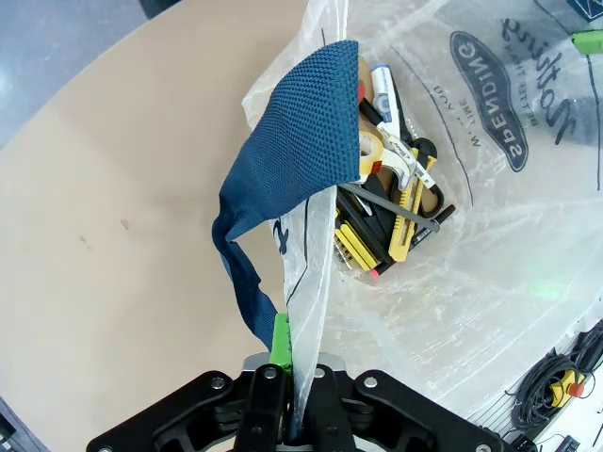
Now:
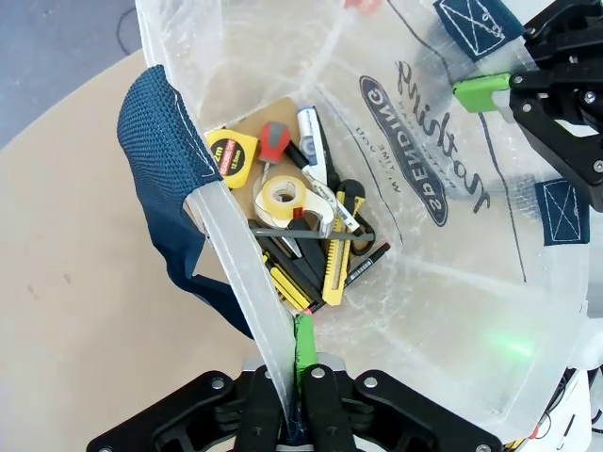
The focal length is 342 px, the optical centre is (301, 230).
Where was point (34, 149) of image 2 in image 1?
[88, 97]
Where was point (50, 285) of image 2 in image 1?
[108, 234]
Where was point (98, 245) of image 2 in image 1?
[162, 188]
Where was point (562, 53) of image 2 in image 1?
moved
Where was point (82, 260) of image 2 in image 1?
[144, 205]
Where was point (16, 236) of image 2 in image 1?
[69, 187]
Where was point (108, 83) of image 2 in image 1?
[166, 27]
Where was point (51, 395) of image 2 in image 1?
[106, 354]
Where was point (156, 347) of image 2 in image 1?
[224, 292]
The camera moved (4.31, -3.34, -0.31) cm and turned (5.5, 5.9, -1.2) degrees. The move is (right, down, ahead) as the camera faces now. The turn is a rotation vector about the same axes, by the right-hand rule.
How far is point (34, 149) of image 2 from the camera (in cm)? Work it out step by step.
Match in image 1: (88, 97)
Lens distortion: too large to triangulate
Depth ≈ 31.6 cm
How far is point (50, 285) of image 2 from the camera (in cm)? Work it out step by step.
Match in image 1: (108, 234)
Lens distortion: too large to triangulate
Depth ≈ 32.7 cm
